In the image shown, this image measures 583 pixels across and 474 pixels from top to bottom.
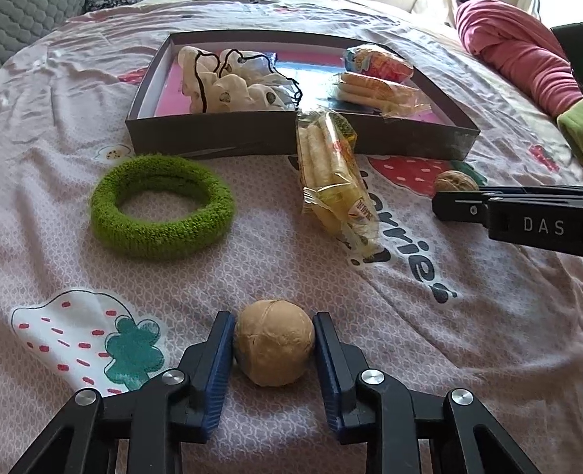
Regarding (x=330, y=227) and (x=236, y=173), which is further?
(x=236, y=173)

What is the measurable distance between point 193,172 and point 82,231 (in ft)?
0.241

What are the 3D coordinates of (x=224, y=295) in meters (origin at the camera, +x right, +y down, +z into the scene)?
(-0.030, 0.027, 0.132)

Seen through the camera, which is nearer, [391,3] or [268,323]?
[268,323]

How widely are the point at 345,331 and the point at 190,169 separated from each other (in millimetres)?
121

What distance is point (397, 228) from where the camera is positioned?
177 mm

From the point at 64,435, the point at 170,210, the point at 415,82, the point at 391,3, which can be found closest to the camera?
the point at 64,435

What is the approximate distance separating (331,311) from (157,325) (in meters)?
0.078

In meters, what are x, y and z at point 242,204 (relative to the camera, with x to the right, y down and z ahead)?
(-0.029, -0.019, 0.175)

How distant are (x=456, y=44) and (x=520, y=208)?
1.051m

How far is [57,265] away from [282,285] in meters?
0.119

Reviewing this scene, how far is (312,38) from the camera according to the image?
1.111ft

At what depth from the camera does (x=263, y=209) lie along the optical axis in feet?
0.568

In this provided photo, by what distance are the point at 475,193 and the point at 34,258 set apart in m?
0.258

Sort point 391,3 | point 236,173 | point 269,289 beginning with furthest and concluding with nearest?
point 391,3 > point 236,173 > point 269,289

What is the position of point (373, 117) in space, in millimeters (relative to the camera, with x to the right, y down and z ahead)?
(61, -88, 203)

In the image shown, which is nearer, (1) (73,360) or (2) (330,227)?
(1) (73,360)

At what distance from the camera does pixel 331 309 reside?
0.133m

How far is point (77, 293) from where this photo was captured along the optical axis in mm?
114

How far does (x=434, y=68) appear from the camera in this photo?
1.330 feet

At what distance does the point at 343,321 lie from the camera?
13.0 centimetres

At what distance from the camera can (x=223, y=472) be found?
8.1 cm

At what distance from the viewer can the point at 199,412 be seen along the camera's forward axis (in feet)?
0.220
